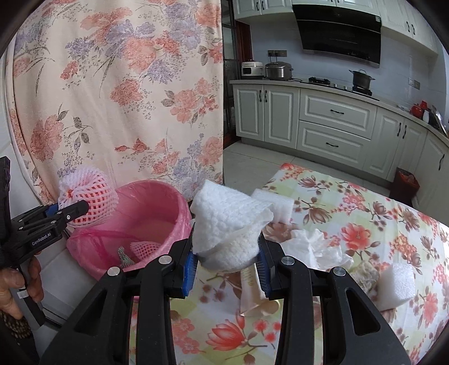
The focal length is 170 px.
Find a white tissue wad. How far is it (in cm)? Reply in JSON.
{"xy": [229, 219], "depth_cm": 8.5}
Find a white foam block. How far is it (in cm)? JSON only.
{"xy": [281, 208], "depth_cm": 30.6}
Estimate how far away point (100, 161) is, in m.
0.36
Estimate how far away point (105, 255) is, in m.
0.30
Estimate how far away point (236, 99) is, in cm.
177.4
